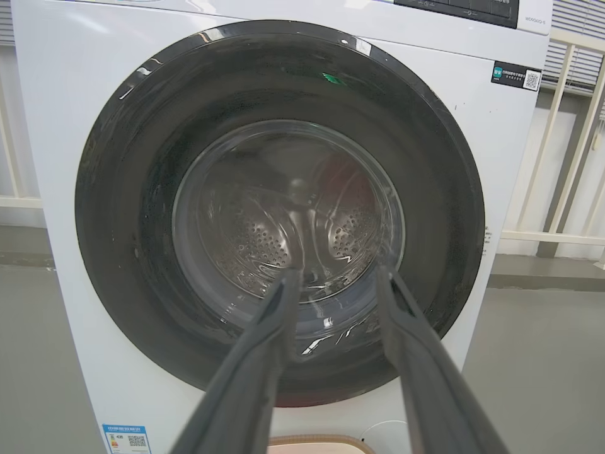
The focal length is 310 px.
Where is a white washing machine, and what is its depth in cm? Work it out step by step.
Pixel: (270, 134)
Endpoints: (48, 227), (501, 227)
Apparent size = 501 - 48 = 453 px
Real size ≈ 57.4 cm
Distance = focal length × real size / apparent size = 310 × 57.4 / 453 = 39.3 cm
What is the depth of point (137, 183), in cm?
32.8
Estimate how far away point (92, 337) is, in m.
0.394
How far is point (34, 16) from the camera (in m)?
0.281
